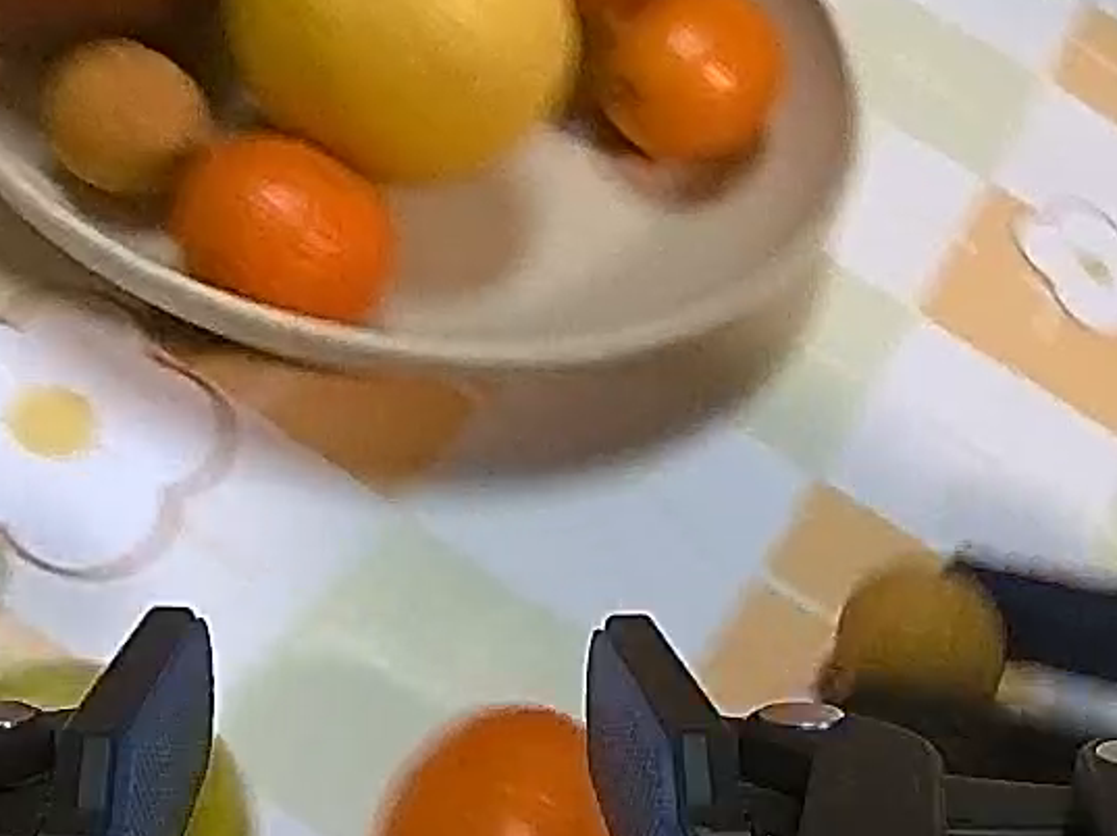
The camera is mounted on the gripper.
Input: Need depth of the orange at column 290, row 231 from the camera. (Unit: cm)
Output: 24.5 cm or so.
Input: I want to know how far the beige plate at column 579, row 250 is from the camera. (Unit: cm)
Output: 29.5 cm, roughly.
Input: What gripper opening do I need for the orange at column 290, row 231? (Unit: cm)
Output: Around 3.7 cm, I'd say.
